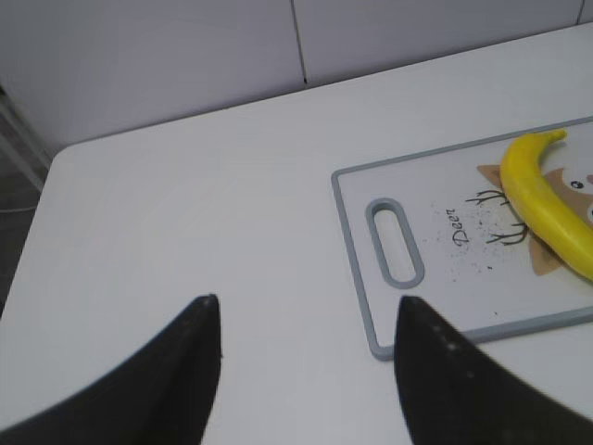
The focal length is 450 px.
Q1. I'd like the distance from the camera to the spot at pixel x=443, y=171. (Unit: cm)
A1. 51.2

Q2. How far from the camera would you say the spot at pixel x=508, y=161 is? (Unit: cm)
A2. 46.2

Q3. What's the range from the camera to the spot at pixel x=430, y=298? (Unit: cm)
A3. 41.8

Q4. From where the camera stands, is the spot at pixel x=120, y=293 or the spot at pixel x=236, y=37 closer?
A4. spot at pixel x=120, y=293

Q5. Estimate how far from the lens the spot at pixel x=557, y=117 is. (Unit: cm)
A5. 53.7

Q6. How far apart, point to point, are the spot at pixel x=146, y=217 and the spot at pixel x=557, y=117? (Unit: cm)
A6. 50.3

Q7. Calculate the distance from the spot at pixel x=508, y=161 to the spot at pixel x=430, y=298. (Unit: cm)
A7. 16.4

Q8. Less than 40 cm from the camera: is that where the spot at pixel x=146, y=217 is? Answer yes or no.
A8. No.

